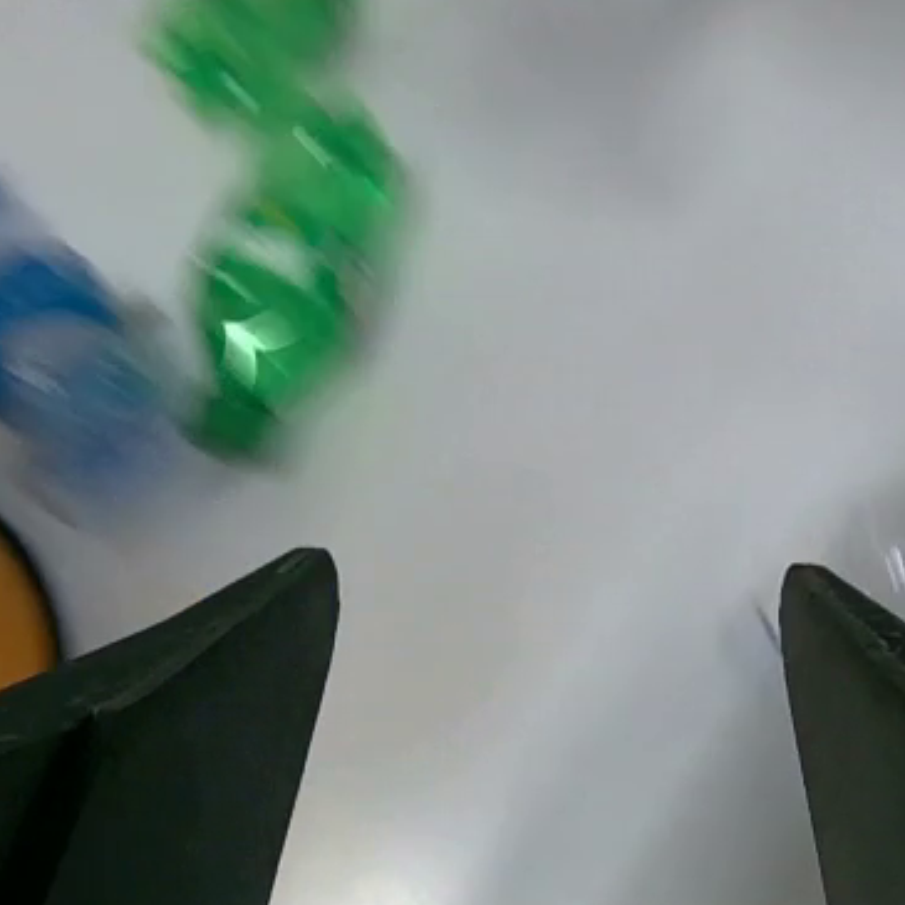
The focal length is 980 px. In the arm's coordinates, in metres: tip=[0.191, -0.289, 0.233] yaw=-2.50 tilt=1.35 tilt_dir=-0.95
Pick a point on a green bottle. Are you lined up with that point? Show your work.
Green bottle: pixel (259, 16)
Going straight down, the gripper lands at: (534, 797)
Offset right in the picture ~ -0.134 m
Offset up in the picture ~ 0.322 m
Picture right, in the arm's axes = (cos(yaw), sin(yaw)) = (cos(-2.50), sin(-2.50)) = (-0.801, -0.598)
Picture up, in the arm's axes = (-sin(yaw), cos(yaw)) = (0.598, -0.801)
Move = offset right * picture right + offset up * picture up = -0.134 * (-0.801, -0.598) + 0.322 * (0.598, -0.801) = (0.300, -0.178) m
Goal = tip + move = (0.191, -0.289) + (0.300, -0.178) = (0.491, -0.467) m
Distance to move = sqrt(0.300**2 + (-0.178)**2) = 0.349 m
Lined up (within 0.02 m)? 0.349 >= 0.02, so no
